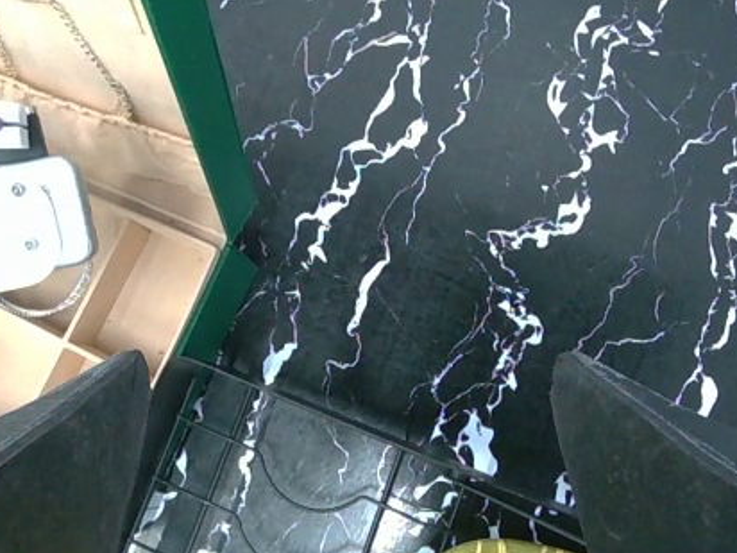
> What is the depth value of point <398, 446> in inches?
14.5
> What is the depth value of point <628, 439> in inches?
4.2
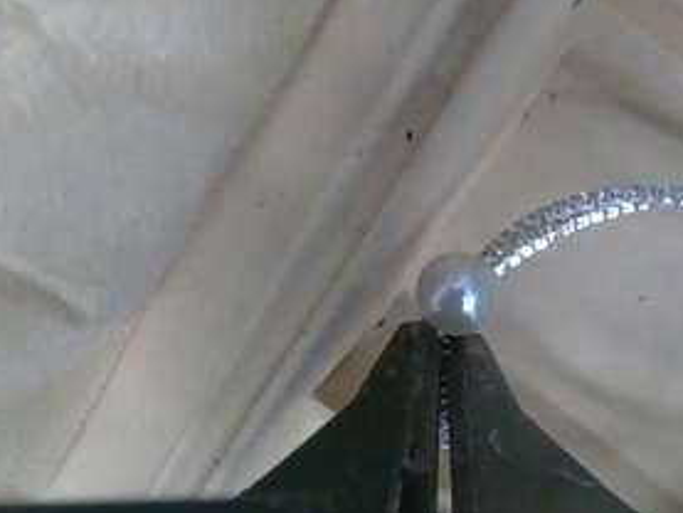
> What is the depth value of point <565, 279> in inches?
6.7
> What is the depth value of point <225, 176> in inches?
4.8
